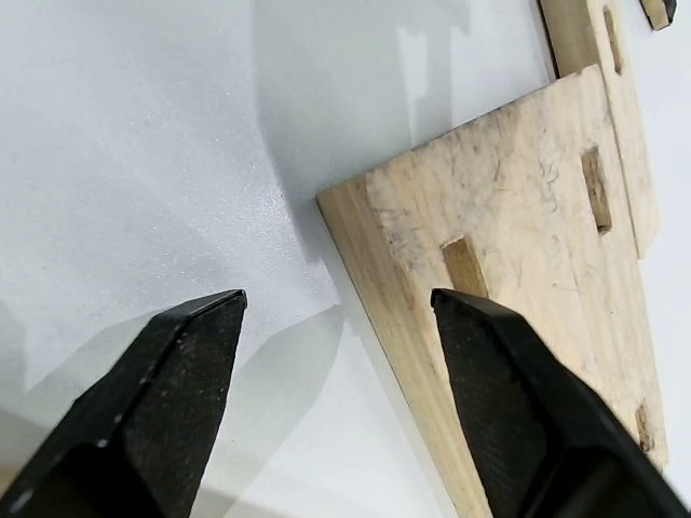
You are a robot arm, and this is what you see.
Looking at this photo, what's the depth of the point at (211, 420) in mm?
=> Approximately 81 mm.
Depth-wise, which is further back, the point at (391, 296) or the point at (135, 350)?
=> The point at (391, 296).
which of the point at (425, 262) and the point at (214, 330) does the camera see from farther away
=> The point at (425, 262).
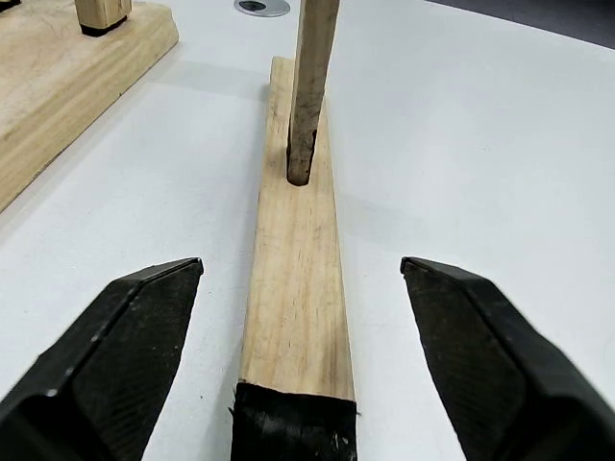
Looking at this photo, what's the depth of the point at (111, 285) in mm?
=> Approximately 74 mm.
Depth-wise, which is further back, the point at (424, 310) or the point at (489, 293)?
=> The point at (424, 310).
